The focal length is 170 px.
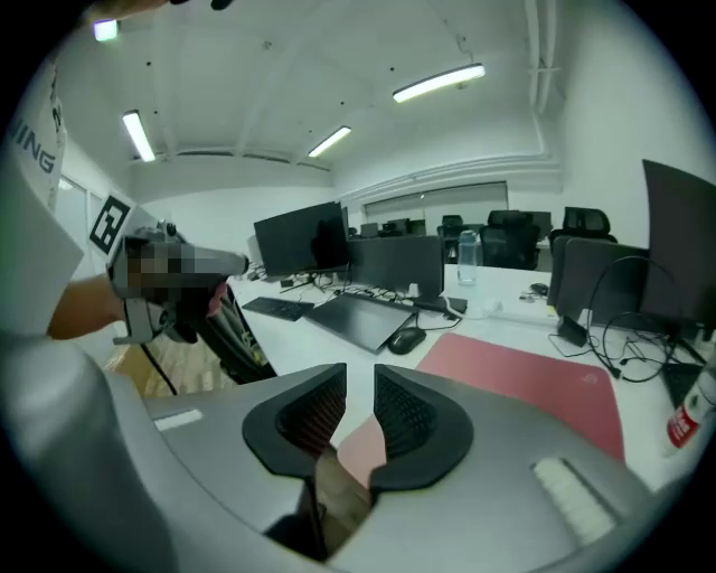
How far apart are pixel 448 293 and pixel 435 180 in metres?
3.542

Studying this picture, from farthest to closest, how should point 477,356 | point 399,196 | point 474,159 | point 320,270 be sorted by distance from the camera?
point 399,196 → point 474,159 → point 320,270 → point 477,356

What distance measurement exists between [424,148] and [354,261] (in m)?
3.587

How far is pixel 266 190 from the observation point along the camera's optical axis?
3.515 meters

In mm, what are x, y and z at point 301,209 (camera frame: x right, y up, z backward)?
(-306, 381, -825)

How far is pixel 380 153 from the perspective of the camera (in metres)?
3.524

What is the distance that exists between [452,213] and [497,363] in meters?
3.835

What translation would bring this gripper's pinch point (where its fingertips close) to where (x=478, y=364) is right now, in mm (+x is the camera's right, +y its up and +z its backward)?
(271, -130, -195)

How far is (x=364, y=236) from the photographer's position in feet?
15.102

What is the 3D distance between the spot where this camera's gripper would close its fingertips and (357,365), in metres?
0.305

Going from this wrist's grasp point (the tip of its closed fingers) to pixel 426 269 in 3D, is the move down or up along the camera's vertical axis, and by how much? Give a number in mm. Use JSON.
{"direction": "up", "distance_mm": 101}

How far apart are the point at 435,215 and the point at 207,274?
4.196 m

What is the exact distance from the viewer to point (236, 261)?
0.470 feet

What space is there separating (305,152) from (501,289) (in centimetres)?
476.0

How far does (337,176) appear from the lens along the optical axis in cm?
473.4

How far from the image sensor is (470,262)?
2.207ft

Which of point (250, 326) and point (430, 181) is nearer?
point (250, 326)

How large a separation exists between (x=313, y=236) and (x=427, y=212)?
3.627 metres

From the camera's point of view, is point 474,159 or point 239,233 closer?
point 474,159

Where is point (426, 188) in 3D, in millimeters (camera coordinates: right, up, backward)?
(1556, 2135, -3403)

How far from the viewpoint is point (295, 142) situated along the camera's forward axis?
10.601ft

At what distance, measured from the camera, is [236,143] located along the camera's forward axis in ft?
8.254

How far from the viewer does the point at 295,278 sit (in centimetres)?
122.5

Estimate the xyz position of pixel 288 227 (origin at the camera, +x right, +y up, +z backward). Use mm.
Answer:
(-401, 304, -881)

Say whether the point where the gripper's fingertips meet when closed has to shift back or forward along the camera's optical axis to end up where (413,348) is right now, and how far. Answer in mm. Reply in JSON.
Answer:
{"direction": "forward", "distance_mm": 291}

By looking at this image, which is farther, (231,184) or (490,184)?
(231,184)

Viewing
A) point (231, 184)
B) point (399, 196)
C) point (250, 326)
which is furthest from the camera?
point (399, 196)
